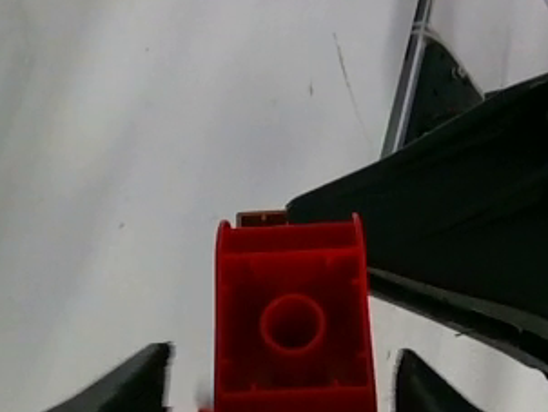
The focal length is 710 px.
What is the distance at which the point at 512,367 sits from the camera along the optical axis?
71.3 centimetres

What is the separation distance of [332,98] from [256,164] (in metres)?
0.100

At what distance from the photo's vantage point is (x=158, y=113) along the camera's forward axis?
42.7 centimetres

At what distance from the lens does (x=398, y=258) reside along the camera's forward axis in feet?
0.591

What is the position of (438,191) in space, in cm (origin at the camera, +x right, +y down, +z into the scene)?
(4.3, -0.4, 18.5)

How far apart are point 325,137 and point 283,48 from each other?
0.071m

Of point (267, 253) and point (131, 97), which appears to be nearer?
point (267, 253)

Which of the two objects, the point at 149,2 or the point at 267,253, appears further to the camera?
the point at 149,2

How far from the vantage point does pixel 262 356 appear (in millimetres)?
138

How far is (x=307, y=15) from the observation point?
0.532m

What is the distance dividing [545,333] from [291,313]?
68 millimetres

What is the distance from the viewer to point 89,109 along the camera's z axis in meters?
0.394

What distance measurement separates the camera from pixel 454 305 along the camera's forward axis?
189mm

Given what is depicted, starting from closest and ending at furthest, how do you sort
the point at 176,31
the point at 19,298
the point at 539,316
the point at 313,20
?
1. the point at 539,316
2. the point at 19,298
3. the point at 176,31
4. the point at 313,20

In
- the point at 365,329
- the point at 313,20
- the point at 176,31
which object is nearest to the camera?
the point at 365,329

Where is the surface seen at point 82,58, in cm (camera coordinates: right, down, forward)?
(-10.2, -7.8, 39.5)

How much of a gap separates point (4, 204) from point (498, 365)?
51.7 centimetres

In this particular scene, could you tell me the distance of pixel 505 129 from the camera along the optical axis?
0.610ft

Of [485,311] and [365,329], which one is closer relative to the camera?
[365,329]

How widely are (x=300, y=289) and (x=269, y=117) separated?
359 mm

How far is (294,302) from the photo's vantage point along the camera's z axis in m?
0.139

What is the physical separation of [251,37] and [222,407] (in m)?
0.388

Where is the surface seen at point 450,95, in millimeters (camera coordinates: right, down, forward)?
(159, -98, 642)
